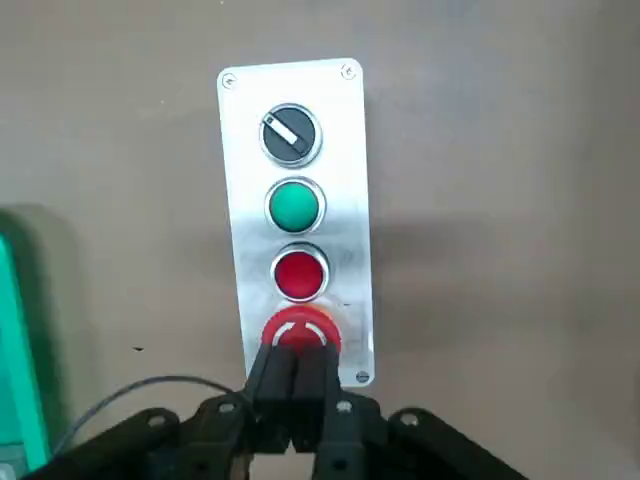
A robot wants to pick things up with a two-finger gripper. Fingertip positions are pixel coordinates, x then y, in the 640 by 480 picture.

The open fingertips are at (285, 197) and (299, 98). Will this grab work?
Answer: No

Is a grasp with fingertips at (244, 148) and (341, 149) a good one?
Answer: Yes

